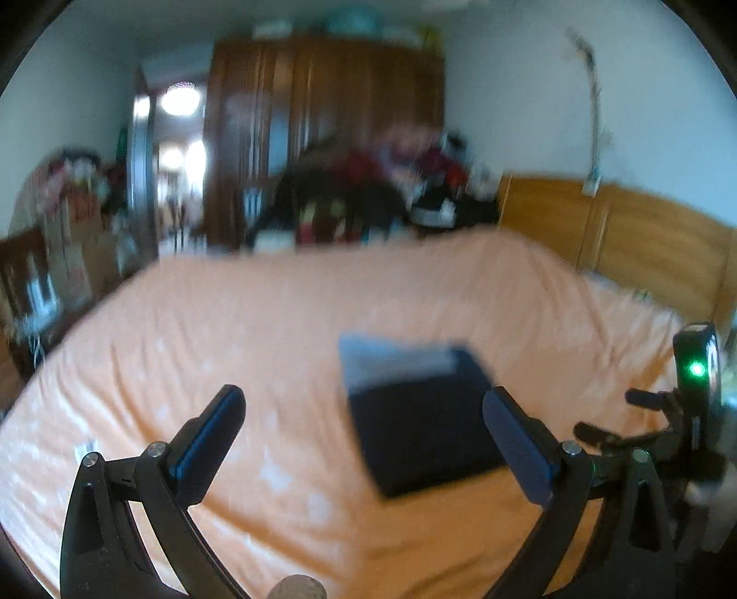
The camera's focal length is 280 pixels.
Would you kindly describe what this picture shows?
A blurry view of a bedroom shows a bed with an orange sheet and a dark and pale blue piece of fabric on it, a wooden wardrobe and piled clothes behind, and black gripper jaws in the foreground.
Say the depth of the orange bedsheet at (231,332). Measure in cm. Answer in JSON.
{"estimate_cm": 65.6}
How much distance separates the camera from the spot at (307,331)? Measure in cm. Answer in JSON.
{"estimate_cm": 69.0}
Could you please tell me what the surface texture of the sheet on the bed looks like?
Wrinkled, with soft creases
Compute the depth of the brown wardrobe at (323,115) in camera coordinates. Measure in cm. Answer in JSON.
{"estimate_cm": 180.0}
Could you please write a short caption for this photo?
A gripper reaches over a bed towards a folded dark cloth in a cluttered bedroom.
